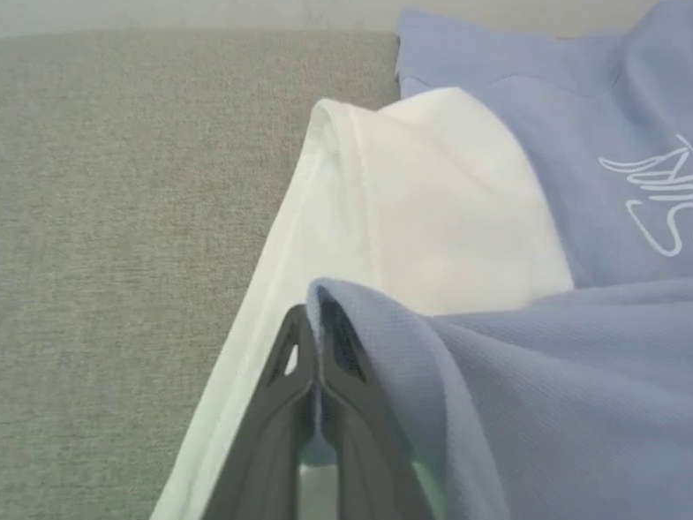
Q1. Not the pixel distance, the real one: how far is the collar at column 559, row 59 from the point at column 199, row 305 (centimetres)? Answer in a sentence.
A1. They're about 26 cm apart.

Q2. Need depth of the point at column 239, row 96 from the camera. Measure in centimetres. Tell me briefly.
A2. 21 cm.

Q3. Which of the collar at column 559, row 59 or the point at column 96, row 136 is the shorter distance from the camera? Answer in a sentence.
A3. I'd say the point at column 96, row 136.

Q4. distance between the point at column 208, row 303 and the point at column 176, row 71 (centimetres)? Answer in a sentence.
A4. It comes to 14 cm.

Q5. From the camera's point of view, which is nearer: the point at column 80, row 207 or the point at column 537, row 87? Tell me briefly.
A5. The point at column 80, row 207.

